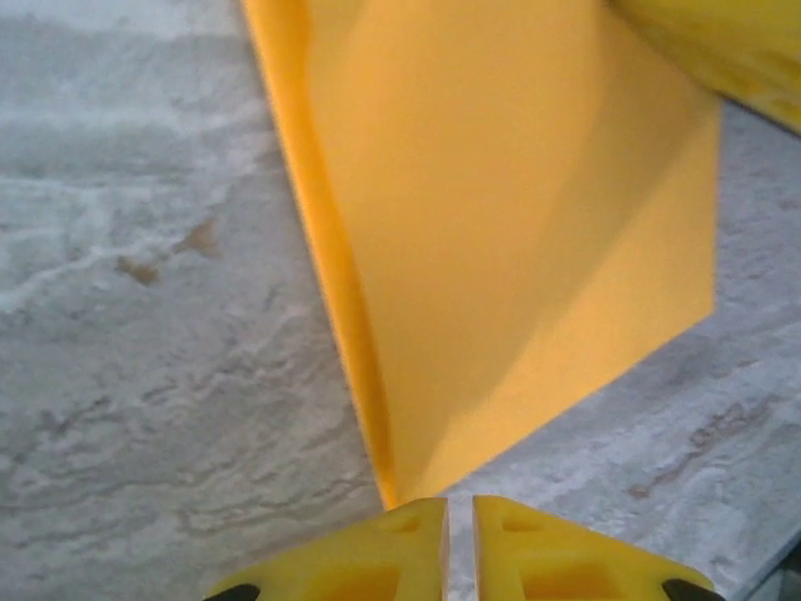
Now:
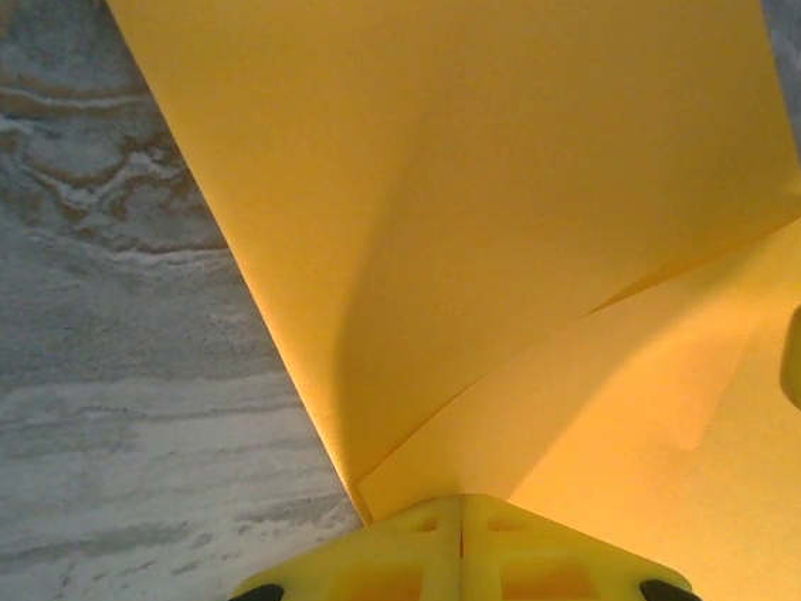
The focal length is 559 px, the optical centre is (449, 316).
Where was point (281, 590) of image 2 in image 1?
on the gripper
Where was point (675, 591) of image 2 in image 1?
on the gripper
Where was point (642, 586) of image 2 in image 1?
on the gripper
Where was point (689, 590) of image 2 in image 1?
on the gripper
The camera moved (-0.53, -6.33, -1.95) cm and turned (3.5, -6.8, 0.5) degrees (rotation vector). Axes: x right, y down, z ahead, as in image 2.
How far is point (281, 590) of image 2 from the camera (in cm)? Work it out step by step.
Match in image 1: it moves with the camera, so can't triangulate
Estimated depth ≈ 6.3 cm
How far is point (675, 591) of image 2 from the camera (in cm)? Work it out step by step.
Match in image 1: it moves with the camera, so can't triangulate
Estimated depth ≈ 6.1 cm
